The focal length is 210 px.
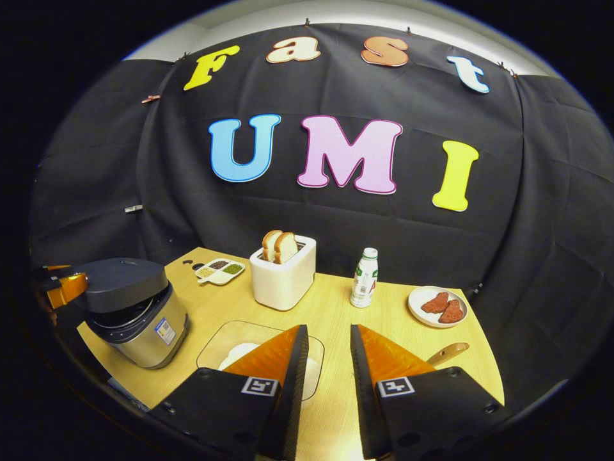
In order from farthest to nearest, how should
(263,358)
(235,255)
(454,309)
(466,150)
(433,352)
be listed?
1. (235,255)
2. (466,150)
3. (454,309)
4. (433,352)
5. (263,358)

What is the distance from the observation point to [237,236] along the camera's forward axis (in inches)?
34.09

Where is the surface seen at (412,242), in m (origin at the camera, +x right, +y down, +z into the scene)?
(0.416, 0.052, 0.738)

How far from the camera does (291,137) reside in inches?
27.47

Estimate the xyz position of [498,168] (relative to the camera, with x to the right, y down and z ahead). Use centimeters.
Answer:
(80.9, -31.8, 54.7)

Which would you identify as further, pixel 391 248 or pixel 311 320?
pixel 391 248

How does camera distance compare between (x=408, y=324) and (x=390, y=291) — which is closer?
(x=408, y=324)

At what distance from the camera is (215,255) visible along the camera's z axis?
2.670 ft

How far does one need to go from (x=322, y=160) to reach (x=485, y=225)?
0.77 meters

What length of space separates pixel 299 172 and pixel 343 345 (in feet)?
2.15

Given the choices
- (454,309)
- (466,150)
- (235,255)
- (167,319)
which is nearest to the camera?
(167,319)

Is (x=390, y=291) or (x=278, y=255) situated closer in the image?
(x=278, y=255)

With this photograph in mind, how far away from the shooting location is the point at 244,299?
56.5 cm

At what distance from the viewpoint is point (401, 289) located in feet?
2.13

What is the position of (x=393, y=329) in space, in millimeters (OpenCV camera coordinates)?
(223, 302, 454)

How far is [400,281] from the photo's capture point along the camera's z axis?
798 millimetres

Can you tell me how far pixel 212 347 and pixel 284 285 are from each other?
263 millimetres

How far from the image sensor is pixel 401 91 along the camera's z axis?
1.827 ft

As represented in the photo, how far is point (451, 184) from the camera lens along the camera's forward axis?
2.083 feet

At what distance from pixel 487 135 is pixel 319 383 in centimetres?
111.7

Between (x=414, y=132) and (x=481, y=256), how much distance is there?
27.34 inches

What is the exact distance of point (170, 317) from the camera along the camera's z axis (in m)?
0.30

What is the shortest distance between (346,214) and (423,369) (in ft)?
2.35
